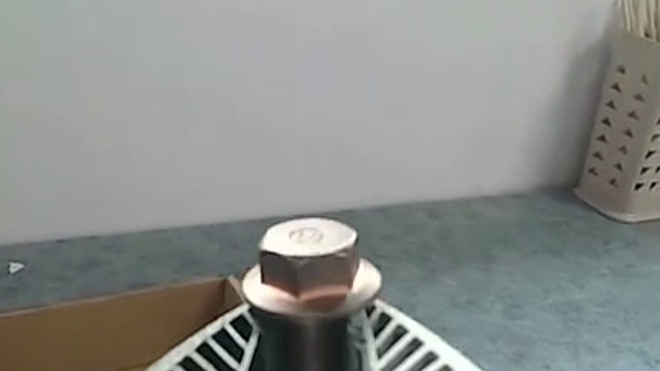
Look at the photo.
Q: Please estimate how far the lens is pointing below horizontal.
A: 25 deg
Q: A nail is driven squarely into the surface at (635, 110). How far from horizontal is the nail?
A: 0 deg
